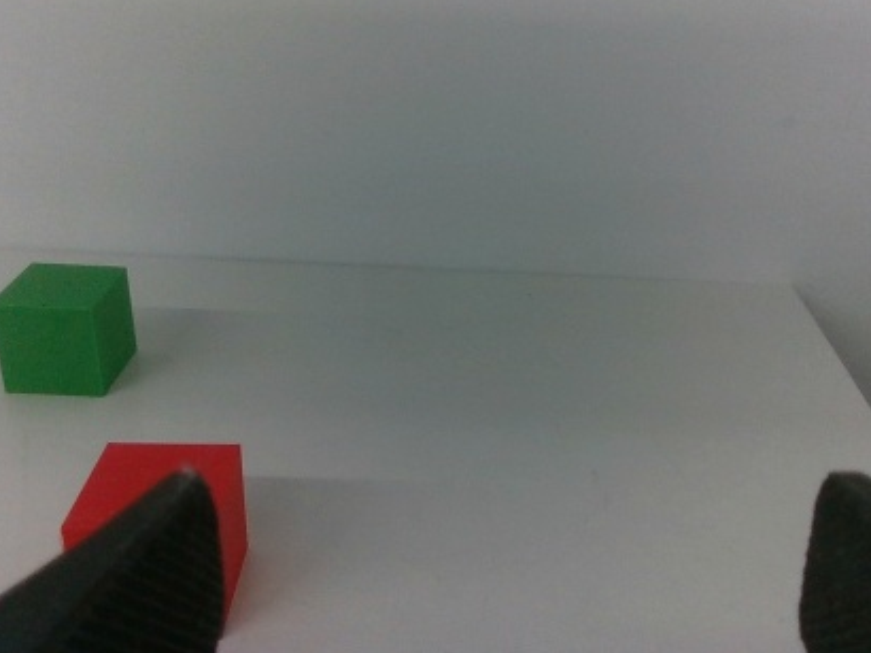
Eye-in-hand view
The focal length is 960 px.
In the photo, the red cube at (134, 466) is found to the left of the gripper.
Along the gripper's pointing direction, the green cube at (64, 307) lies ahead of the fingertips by 33.4 cm.
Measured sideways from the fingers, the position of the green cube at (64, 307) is 20.1 cm to the left.
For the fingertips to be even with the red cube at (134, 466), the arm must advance 20.4 cm.
